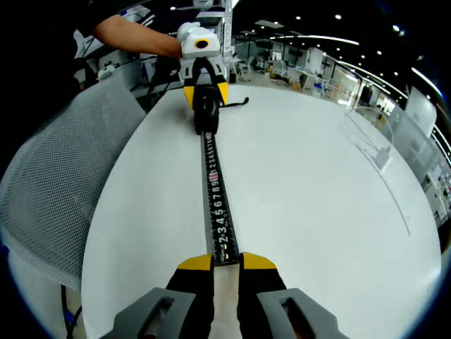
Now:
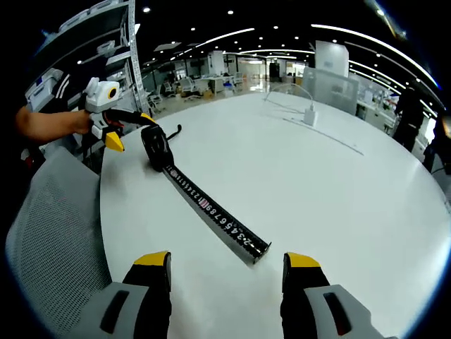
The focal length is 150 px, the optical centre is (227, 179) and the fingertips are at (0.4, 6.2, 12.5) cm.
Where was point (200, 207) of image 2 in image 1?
[207, 179]
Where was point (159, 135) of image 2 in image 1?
[211, 96]
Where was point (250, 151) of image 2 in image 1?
[303, 160]
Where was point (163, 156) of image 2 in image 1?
[208, 120]
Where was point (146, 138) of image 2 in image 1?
[196, 94]
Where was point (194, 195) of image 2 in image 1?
[211, 164]
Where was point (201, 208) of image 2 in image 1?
[208, 180]
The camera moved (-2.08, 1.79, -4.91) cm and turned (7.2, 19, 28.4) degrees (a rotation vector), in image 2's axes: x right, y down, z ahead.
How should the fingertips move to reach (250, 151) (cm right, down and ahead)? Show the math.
Same point in image 1: (303, 160)
Lens distortion: too large to triangulate
Estimated depth ≈ 31.1 cm
Right of the camera ≈ 4.9 cm
Down from the camera ≈ -5.9 cm
From the fingertips = (right, down, depth) - fingertips = (4.9, -5.9, 31.1) - (0.4, 6.2, 12.5) = (4.5, -12.1, 18.6) cm
Is that point where the fingertips would close? no
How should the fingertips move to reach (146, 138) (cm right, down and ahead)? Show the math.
Same point in image 1: (196, 94)
Lens distortion: too large to triangulate
Estimated depth ≈ 26.2 cm
Right of the camera ≈ -16.4 cm
Down from the camera ≈ -8.4 cm
From the fingertips = (right, down, depth) - fingertips = (-16.4, -8.4, 26.2) - (0.4, 6.2, 12.5) = (-16.8, -14.6, 13.7) cm
Is that point where the fingertips would close? no
